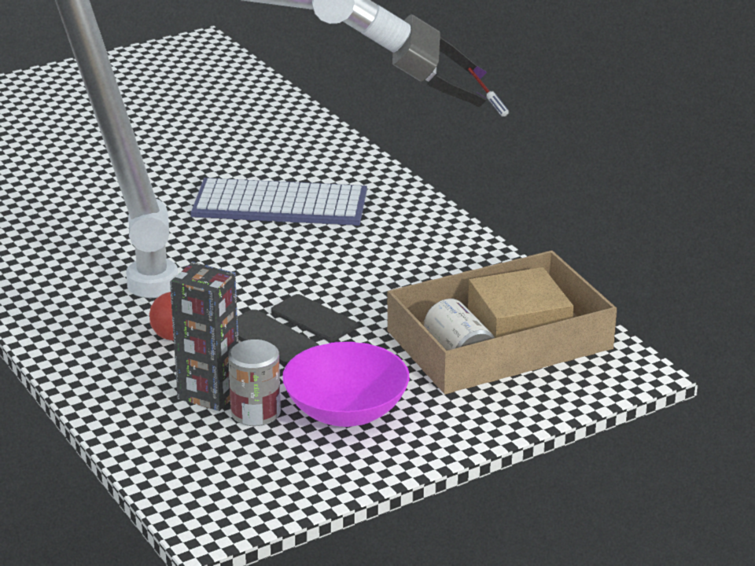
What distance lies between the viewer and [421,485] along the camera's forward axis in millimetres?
2603

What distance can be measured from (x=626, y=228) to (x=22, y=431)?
5.305 ft

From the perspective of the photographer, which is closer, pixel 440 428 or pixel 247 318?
pixel 440 428

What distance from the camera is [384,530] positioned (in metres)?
3.552

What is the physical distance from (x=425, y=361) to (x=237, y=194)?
646mm

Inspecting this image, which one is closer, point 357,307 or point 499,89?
point 357,307

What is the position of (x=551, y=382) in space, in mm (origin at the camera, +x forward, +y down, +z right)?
(2823, 153, 267)

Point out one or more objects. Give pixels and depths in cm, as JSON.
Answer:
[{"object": "screwdriver", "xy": [491, 97], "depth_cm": 295.4}]

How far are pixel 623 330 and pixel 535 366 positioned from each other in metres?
0.188

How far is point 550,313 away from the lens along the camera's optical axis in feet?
9.396

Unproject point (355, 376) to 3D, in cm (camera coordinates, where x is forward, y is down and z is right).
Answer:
(280.4, 14.3, -3.3)

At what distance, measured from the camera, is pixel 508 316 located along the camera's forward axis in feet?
9.326

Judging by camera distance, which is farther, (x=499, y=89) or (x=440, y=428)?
(x=499, y=89)

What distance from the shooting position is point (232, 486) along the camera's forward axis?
2594 millimetres

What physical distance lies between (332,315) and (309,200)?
0.378 metres

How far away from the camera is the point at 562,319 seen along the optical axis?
113.29 inches

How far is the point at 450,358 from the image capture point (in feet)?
9.071

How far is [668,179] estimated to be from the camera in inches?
189.37
